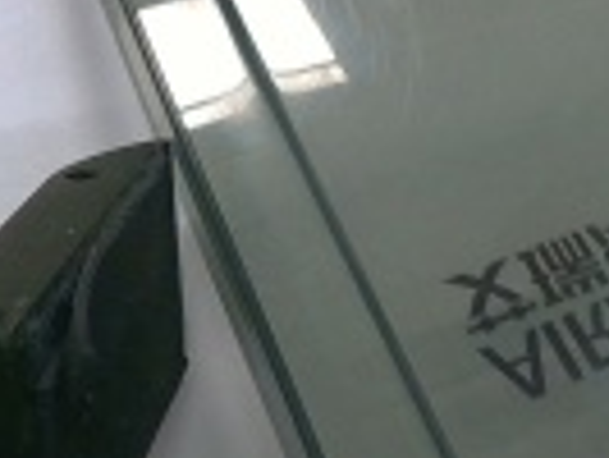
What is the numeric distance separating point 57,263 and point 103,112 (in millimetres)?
46

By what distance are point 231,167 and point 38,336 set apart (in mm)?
40

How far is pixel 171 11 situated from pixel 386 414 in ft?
0.17

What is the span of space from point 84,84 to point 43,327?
2.35 inches

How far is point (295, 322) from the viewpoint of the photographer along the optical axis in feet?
0.31

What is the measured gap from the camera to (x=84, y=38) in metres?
0.12

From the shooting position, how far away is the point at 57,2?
0.410ft

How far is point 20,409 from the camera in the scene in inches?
2.49

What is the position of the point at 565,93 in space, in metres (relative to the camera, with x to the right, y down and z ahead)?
(0.031, -0.016, 0.114)

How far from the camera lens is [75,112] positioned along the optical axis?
11.8cm

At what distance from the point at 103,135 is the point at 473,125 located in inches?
1.61

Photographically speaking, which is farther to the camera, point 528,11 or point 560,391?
point 528,11

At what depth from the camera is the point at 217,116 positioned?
0.10 metres

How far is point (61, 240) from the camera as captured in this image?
7.4 centimetres

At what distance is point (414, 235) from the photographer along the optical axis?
0.327 feet

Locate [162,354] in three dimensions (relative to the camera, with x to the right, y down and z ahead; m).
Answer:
(-0.012, 0.011, 0.091)

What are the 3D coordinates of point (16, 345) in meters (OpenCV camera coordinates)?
(-0.017, 0.007, 0.062)

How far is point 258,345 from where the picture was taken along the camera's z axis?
93 mm
